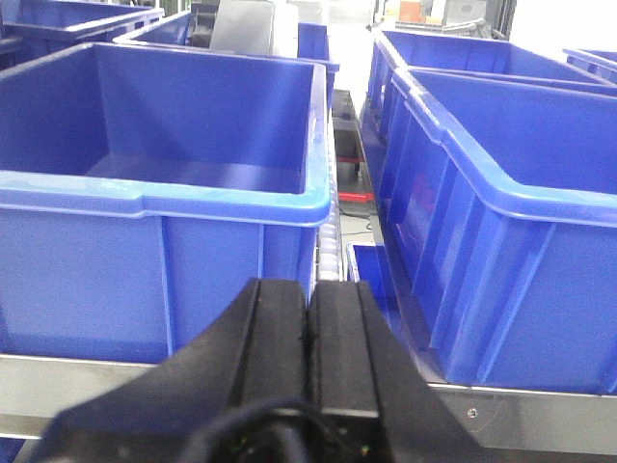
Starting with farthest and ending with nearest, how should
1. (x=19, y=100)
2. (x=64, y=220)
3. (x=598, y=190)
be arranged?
1. (x=598, y=190)
2. (x=19, y=100)
3. (x=64, y=220)

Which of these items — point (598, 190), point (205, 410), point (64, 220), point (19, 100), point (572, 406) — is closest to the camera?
point (205, 410)

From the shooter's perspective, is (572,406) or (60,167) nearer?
(572,406)

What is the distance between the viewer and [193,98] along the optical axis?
0.72m

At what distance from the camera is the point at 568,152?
642mm

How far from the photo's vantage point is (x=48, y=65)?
56.5 cm

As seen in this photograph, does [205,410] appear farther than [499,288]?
No

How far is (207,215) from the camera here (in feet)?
0.97

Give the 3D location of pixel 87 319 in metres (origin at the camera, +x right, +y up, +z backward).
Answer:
(-0.156, -0.082, -0.356)

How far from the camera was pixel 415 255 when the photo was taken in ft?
1.62

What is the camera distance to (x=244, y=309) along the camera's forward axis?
10.1 cm

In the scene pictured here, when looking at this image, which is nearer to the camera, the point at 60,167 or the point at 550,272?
the point at 550,272

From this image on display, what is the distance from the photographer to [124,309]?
349 mm

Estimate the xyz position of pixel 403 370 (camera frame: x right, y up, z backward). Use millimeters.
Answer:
(19, -29, -85)

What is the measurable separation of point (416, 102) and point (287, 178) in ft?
0.96

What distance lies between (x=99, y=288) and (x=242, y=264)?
4.12 inches

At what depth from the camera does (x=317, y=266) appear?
477 millimetres

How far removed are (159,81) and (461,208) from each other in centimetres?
50.8

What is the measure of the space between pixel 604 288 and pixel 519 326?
0.06m

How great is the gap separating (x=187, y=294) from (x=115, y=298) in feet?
0.17

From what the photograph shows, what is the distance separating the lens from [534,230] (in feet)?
0.98

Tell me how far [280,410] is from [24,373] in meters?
0.39

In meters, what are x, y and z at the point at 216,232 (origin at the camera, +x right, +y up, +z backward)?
(-0.052, -0.015, -0.310)
